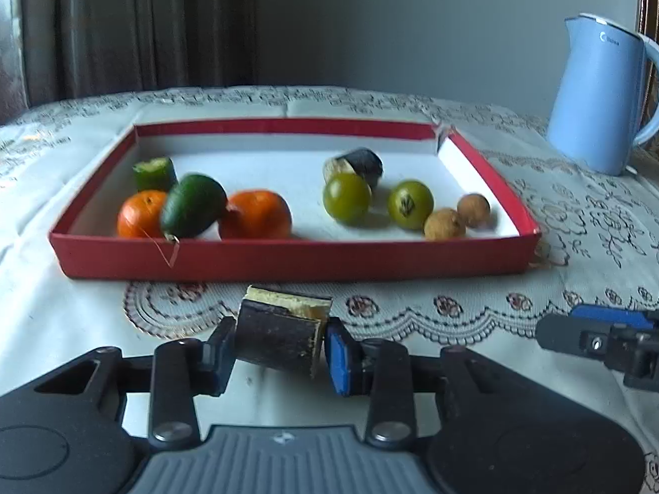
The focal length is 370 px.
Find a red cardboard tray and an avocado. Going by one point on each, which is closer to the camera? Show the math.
Red cardboard tray: pixel (281, 155), depth: about 34.5 cm
Avocado: pixel (197, 198), depth: about 19.7 cm
Depths: 19.7 < 34.5
Closer to the camera: avocado
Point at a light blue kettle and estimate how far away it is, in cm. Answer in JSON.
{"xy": [594, 124], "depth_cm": 37.9}
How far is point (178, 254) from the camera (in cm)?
19.3
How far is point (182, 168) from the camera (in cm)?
32.5
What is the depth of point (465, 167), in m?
0.311
